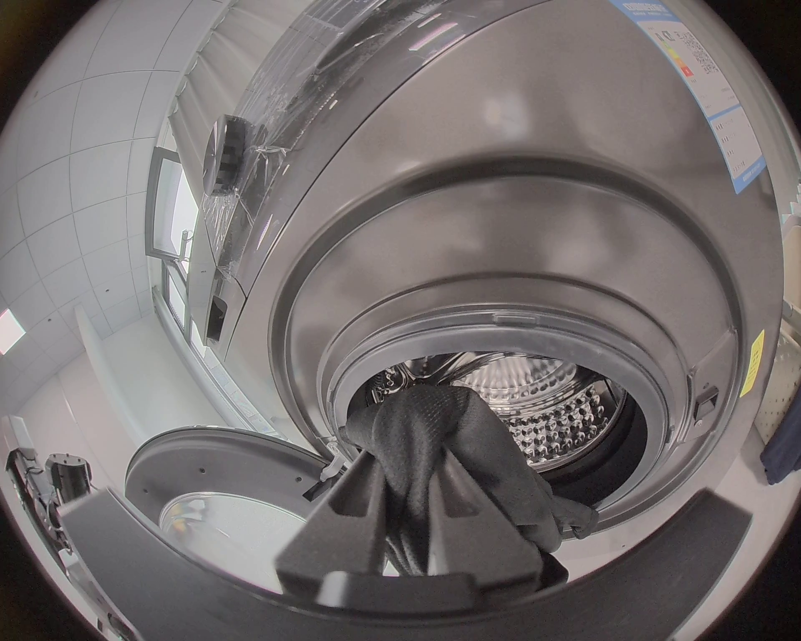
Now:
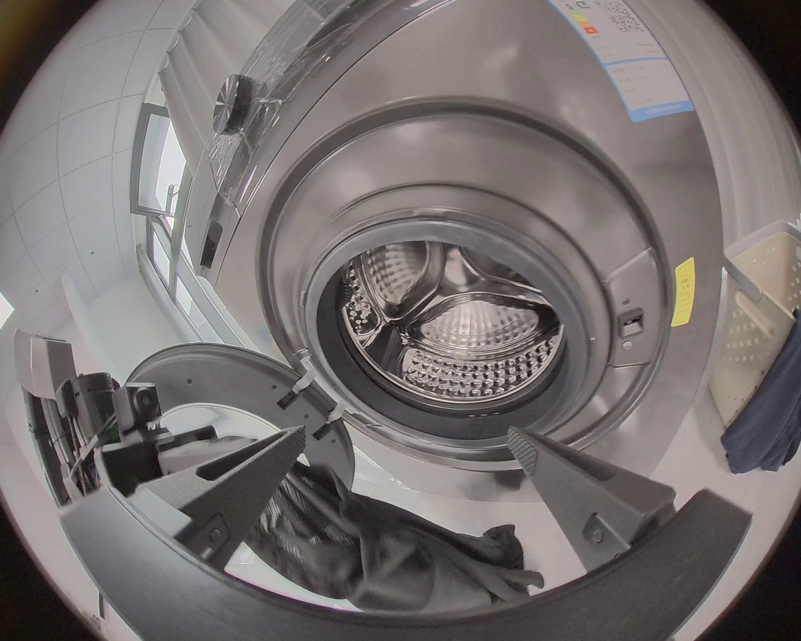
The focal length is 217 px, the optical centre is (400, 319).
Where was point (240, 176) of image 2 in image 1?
[241, 249]
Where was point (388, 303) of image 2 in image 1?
[415, 362]
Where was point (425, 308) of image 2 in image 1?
[457, 365]
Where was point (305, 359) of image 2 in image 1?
[331, 445]
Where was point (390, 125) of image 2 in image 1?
[451, 187]
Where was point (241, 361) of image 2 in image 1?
[260, 452]
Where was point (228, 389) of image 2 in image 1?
[247, 481]
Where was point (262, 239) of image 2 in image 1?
[274, 327]
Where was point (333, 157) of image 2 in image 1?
[362, 233]
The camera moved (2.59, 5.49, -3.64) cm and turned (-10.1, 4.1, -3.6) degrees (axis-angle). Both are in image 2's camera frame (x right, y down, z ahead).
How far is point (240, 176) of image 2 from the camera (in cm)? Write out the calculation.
In image 1: (241, 249)
Lens distortion: too large to triangulate
Depth ≈ 15.5 cm
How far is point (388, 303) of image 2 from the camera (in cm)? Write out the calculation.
In image 1: (415, 362)
Lens distortion: small
Corrected for the turn = (415, 362) rotated by (10.1, -4.1, 3.6) degrees = (398, 324)
Shift in y = 324 - 303 = 21 px
Pixels from centre = 324 - 319 = 5 px
Depth = (focal length · move down - pixels from centre · move ahead) / shift = (217 · 5.49 - 5 · (-3.64)) / 21 = (1191.33 - (-18.2)) / 21 = 1209.53 / 21 = 57.6 cm
